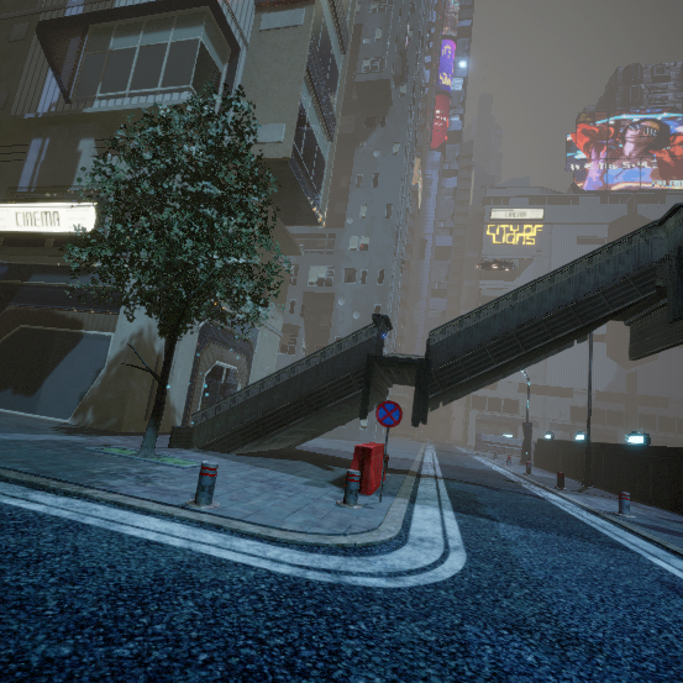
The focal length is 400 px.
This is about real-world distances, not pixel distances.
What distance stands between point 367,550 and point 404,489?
16.1 feet

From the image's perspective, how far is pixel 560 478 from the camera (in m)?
14.7

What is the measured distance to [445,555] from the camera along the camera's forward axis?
15.6ft

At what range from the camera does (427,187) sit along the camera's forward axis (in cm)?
7418

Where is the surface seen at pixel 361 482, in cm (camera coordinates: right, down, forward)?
(39, 289, 805)

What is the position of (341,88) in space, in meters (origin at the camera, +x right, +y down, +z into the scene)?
(-0.05, -15.26, 24.27)

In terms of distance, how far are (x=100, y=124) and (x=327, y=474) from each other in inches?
654

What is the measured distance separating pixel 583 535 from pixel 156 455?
28.0ft

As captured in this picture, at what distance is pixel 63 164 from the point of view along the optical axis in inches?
620

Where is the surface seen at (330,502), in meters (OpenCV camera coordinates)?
(-0.20, 2.71, 6.58)

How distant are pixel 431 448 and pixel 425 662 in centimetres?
3322

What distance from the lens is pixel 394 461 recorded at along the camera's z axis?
16.2 metres

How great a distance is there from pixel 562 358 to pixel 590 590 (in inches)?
2957

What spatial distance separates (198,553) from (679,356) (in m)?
84.6

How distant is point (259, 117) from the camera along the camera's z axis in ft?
58.3

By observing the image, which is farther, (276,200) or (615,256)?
(276,200)

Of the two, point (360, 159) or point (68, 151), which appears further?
point (360, 159)

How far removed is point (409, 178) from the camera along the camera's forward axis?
41814 millimetres

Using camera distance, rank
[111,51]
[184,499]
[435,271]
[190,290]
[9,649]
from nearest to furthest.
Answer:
1. [9,649]
2. [184,499]
3. [190,290]
4. [111,51]
5. [435,271]

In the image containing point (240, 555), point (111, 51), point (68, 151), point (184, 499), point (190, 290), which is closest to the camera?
point (240, 555)

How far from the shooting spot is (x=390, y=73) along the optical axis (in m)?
34.3

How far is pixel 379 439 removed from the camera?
119ft

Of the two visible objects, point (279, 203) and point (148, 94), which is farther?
point (279, 203)
